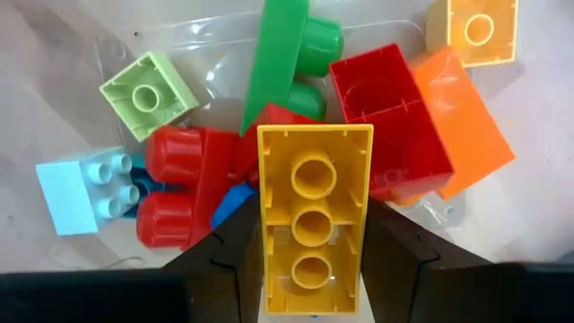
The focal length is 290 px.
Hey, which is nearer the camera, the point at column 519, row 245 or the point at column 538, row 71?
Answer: the point at column 538, row 71
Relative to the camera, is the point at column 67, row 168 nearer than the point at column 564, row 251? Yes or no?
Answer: yes
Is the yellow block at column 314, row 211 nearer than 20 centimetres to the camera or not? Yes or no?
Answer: yes
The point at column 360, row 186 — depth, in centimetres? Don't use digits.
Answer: eight centimetres
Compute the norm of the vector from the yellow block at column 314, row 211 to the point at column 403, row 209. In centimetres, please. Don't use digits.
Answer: eleven centimetres
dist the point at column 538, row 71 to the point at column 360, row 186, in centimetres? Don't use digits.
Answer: fifteen centimetres
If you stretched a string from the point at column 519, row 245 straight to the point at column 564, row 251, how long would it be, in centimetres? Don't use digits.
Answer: three centimetres
